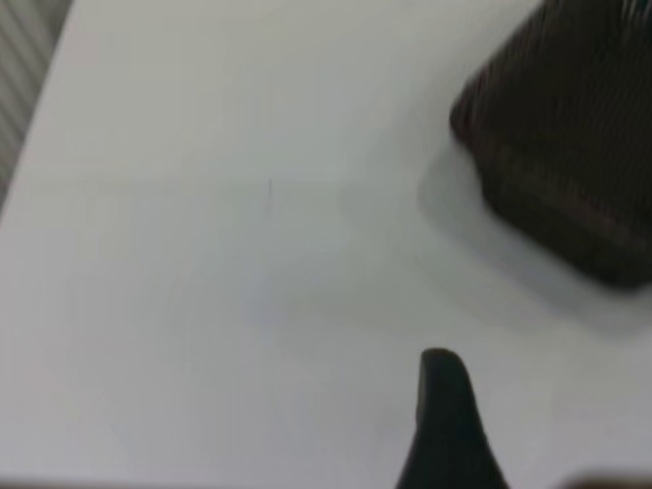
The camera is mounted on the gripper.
### Point to the basket, then give the depth in centimeters.
(569, 153), 52.0 cm

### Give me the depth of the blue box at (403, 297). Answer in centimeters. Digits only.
Not in frame.

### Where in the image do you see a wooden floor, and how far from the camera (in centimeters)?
No wooden floor in this image.

### distance from camera to point (182, 243)? Answer in centimeters. Digits only.
49.8

### How far away does point (359, 220) sit from the point where this was shot? Answer in centimeters. Digits only.
50.6

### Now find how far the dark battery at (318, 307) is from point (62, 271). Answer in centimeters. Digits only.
No dark battery in this image.

